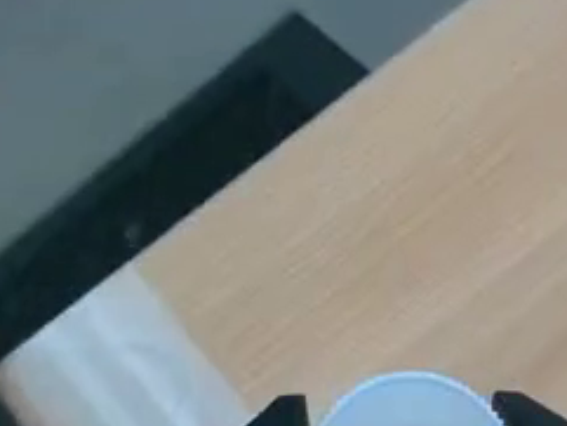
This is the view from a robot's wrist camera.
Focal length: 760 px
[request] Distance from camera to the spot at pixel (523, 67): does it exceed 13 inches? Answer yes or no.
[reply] No
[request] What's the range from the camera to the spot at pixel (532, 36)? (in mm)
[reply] 232
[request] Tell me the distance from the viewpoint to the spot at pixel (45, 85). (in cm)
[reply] 147.1
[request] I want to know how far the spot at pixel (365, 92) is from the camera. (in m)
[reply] 0.232
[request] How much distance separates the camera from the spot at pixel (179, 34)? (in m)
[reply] 1.480
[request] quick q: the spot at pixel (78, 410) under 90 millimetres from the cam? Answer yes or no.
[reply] No
